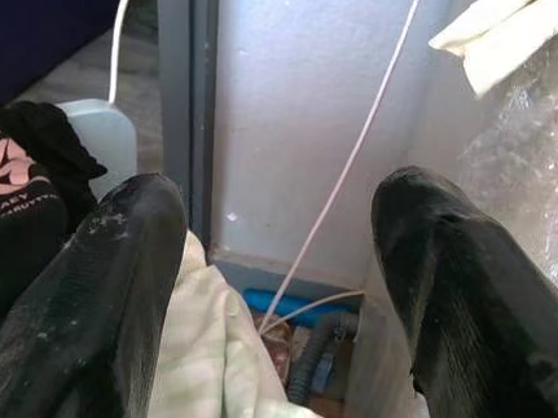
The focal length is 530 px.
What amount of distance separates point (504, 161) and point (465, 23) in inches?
2.85

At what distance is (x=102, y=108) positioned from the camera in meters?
0.442

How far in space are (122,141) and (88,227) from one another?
0.410 meters

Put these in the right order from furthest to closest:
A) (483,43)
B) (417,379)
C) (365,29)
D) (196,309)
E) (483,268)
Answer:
(365,29) > (196,309) > (483,43) > (417,379) > (483,268)

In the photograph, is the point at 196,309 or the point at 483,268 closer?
the point at 483,268

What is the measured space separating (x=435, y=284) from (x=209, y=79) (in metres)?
0.776

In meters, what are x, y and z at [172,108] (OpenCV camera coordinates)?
(-0.172, -0.165, 0.831)

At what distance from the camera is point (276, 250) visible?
98.5 centimetres

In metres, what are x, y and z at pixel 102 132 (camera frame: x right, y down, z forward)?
(-0.155, -0.067, 0.447)

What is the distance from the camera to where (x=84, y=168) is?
0.397 m

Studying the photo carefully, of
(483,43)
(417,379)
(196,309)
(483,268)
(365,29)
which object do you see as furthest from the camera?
(365,29)

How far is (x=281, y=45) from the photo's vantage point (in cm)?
77.3

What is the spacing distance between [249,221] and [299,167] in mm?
148

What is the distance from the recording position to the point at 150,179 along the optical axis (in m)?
0.091

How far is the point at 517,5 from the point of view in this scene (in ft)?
0.763

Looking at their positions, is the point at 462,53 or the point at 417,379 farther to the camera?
the point at 462,53

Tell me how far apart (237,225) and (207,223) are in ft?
0.180

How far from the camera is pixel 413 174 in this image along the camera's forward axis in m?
0.101

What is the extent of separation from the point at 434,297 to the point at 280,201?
848 mm

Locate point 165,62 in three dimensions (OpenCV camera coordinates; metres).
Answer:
(-0.174, -0.225, 0.778)

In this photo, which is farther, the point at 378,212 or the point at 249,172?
the point at 249,172

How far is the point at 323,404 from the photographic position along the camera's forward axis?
892mm

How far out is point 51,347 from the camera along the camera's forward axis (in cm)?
5.6
